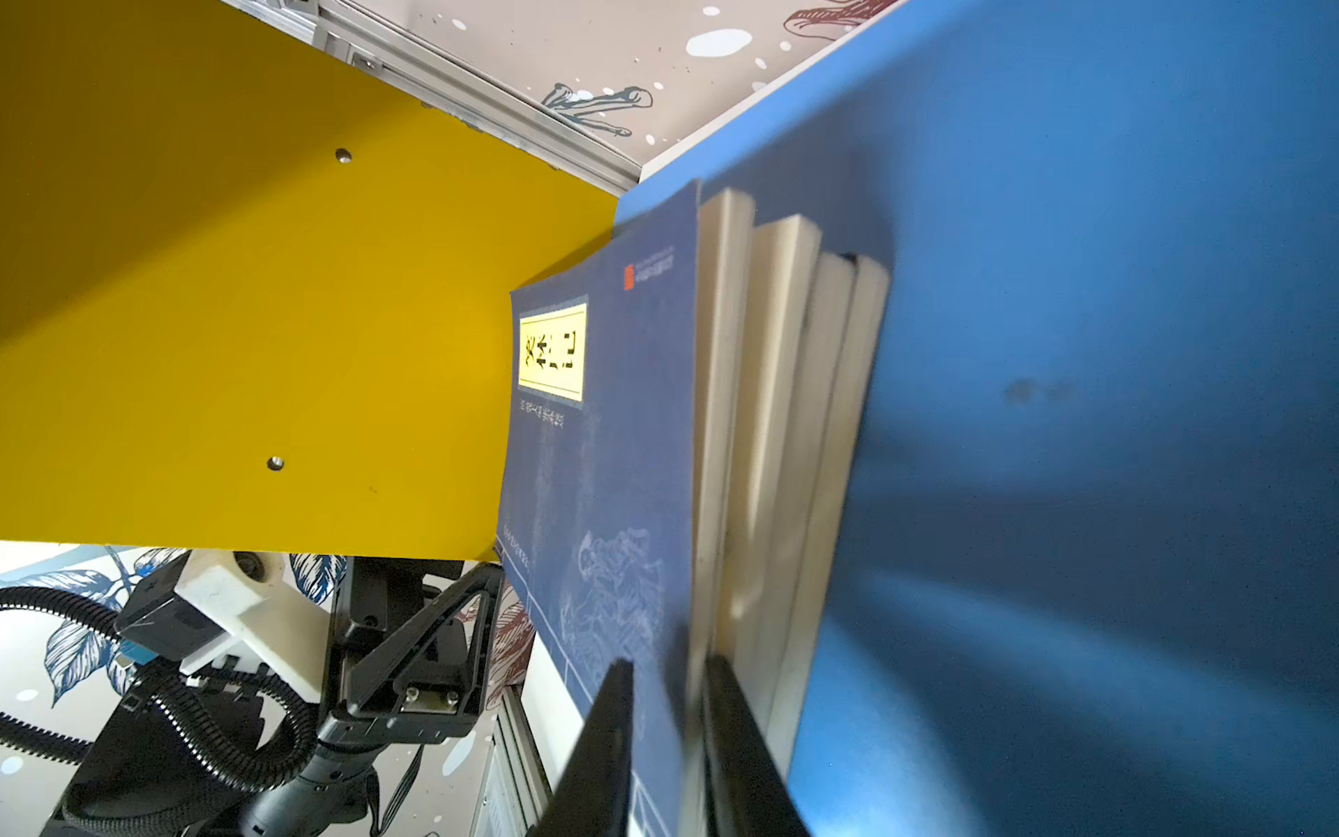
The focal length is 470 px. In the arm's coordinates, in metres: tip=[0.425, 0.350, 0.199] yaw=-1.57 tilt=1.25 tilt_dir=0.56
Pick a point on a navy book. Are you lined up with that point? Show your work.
Navy book: pixel (597, 478)
Spot straight below the gripper: (662, 680)
Gap right in the image ≈ -0.025 m
Gap up in the image ≈ 0.047 m
Image right, in the arm's axes = (cos(yaw), sin(yaw)) = (cos(-1.57), sin(-1.57)) = (0.001, -1.000)
Image up, in the arm's axes = (-sin(yaw), cos(yaw)) = (1.000, 0.001)
Move = gap right * image right + gap up * image up = -0.025 * (0.001, -1.000) + 0.047 * (1.000, 0.001) = (0.047, 0.025) m
New position = tip + move = (0.425, 0.350) + (0.047, 0.025) = (0.472, 0.375) m
Length of the move = sqrt(0.047^2 + 0.025^2) = 0.053 m
Lined up (within 0.02 m)? 0.053 >= 0.02, so no
